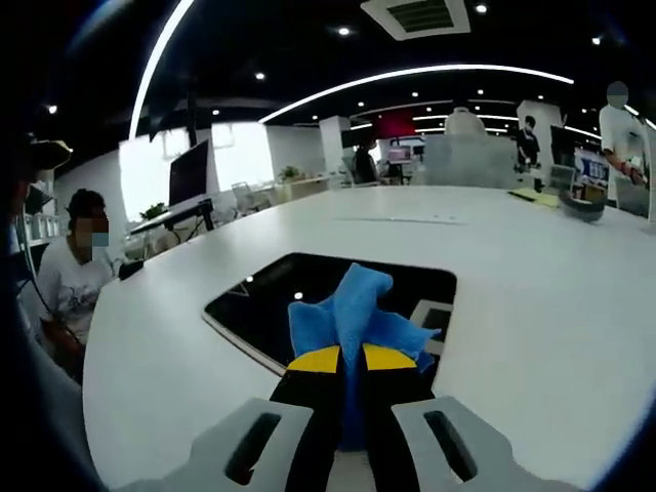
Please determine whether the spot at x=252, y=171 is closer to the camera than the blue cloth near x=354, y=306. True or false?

false

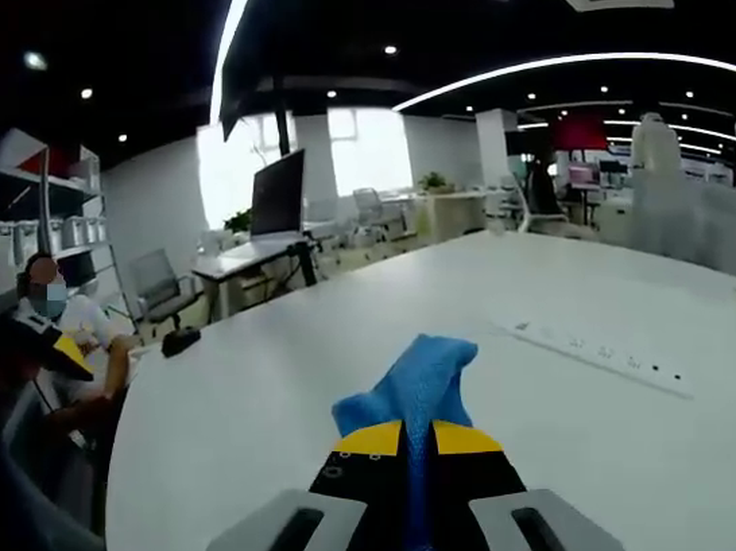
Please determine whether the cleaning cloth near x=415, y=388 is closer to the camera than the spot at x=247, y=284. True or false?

true

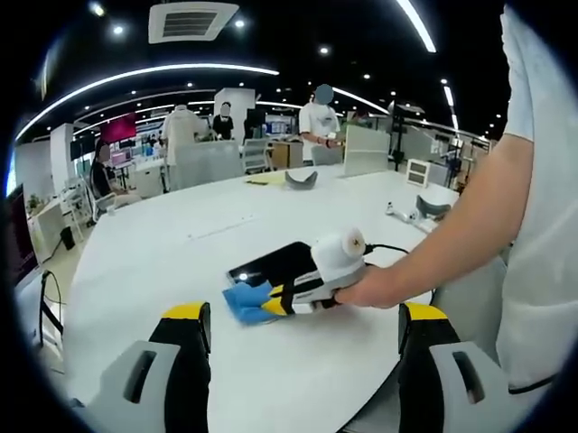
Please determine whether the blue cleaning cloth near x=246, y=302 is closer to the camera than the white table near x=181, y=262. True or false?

true

